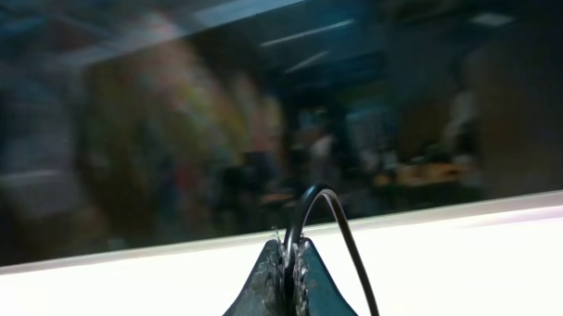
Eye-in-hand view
deeper of the spot at (399,222) and the spot at (241,44) ... the spot at (241,44)
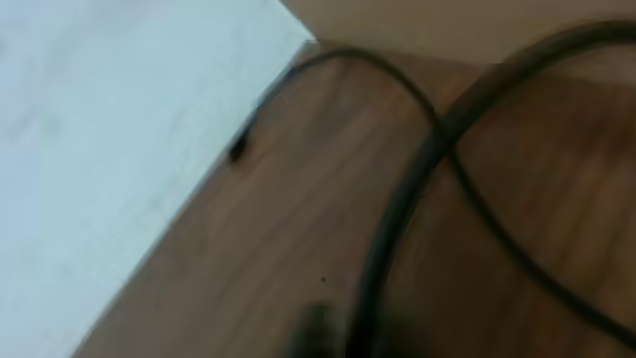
deeper of the spot at (209,303) and the spot at (548,127) ... the spot at (209,303)
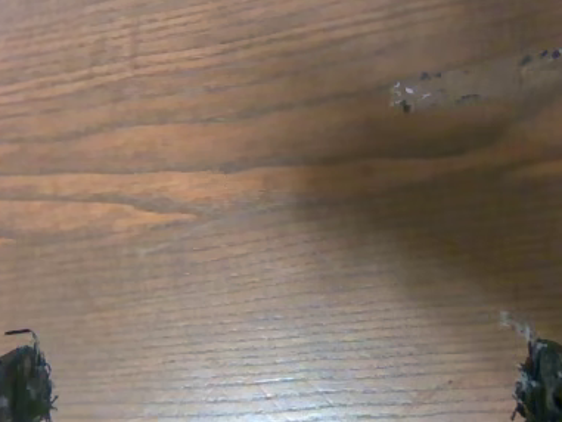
deeper of the pale scuff at (483,78) and the spot at (19,74) ... the spot at (19,74)
